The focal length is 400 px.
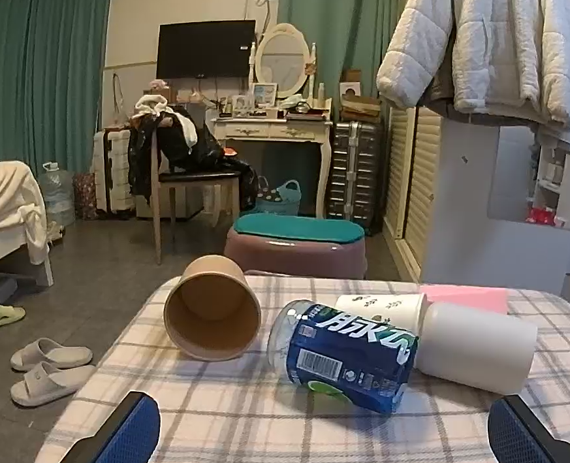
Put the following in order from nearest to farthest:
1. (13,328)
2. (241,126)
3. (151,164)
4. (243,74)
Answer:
(13,328), (151,164), (241,126), (243,74)

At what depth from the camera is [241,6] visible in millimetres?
2641

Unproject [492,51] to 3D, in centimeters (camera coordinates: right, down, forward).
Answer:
(58.9, -55.2, 98.9)

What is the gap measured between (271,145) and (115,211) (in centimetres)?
122.7

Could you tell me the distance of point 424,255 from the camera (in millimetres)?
1392

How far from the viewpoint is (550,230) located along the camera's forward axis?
4.180 ft

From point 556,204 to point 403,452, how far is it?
4.986 feet

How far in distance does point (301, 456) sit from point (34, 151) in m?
3.87

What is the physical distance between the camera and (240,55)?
2706mm

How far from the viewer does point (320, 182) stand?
8.164 feet

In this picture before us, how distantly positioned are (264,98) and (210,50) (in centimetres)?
58.7

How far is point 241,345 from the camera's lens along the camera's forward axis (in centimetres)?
35.9

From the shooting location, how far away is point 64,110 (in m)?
3.05

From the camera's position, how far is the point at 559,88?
89.9cm

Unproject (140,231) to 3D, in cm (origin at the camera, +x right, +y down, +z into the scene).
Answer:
(-95.6, -1.8, 253.9)

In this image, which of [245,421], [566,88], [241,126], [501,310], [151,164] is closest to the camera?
[245,421]

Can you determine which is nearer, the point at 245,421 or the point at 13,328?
the point at 245,421

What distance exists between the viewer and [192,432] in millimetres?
267

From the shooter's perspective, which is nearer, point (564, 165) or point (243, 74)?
point (564, 165)

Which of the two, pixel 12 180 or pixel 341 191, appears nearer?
pixel 12 180

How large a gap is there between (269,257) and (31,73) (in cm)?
352.6

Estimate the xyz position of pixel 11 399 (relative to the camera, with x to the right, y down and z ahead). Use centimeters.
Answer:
(-83.2, 46.0, 91.5)

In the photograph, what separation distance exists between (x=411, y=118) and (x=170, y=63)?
6.051ft
